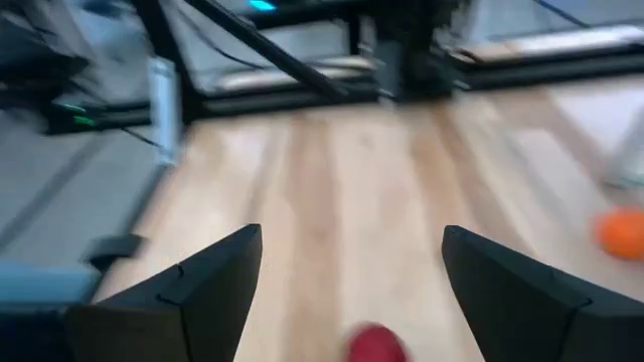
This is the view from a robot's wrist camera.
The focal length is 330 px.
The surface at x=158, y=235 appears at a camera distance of 360mm.
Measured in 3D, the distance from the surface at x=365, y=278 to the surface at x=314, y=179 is 146mm.
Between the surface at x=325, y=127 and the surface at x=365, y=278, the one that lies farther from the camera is the surface at x=325, y=127.
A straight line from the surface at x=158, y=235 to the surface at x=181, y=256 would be 49mm long.
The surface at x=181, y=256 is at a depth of 333mm.
